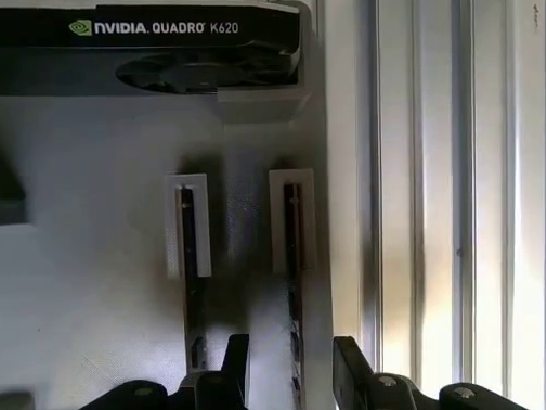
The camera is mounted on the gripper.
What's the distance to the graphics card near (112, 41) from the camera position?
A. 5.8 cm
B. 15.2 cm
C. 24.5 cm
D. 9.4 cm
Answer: D
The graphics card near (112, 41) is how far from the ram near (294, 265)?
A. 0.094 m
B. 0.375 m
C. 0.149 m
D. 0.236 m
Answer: A
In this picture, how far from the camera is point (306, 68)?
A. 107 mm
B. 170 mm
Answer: B
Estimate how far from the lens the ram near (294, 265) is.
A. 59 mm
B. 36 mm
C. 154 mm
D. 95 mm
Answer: C
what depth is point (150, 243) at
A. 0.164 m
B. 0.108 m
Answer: A
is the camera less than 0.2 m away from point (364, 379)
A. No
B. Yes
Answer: B
